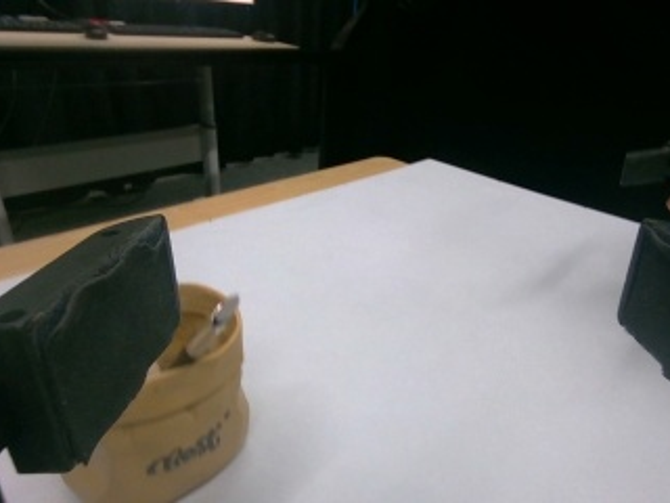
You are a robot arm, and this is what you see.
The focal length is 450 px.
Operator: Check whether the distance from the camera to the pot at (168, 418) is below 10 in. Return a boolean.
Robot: True
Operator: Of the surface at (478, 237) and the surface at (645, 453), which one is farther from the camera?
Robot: The surface at (478, 237), I'd say.
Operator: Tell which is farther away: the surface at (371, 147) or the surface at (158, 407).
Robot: That's the surface at (371, 147).
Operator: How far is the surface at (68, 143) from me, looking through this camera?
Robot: It's about 63.0 in away.
